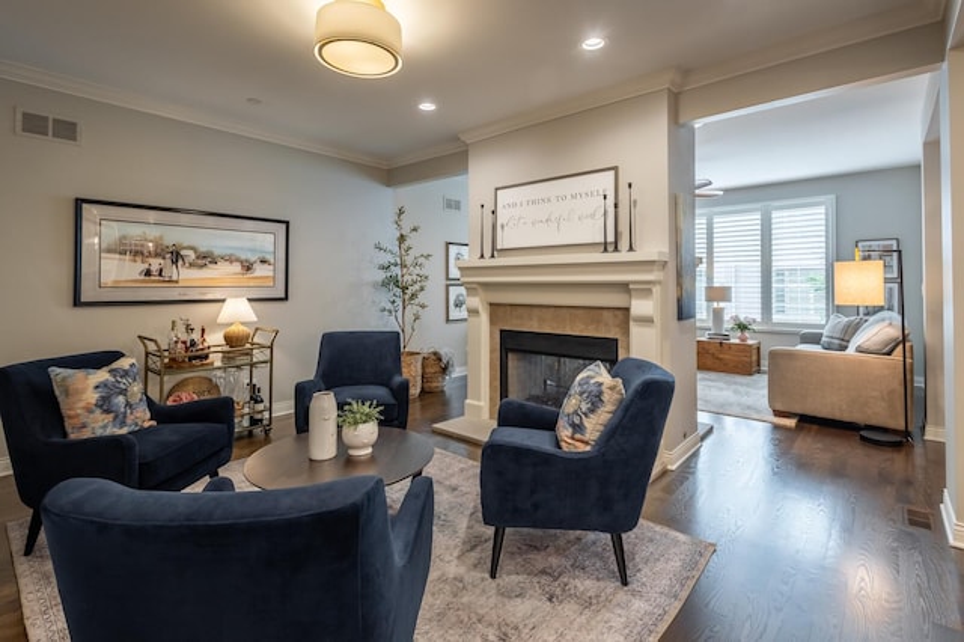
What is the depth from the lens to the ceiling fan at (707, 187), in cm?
556.2
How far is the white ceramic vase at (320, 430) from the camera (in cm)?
235.5
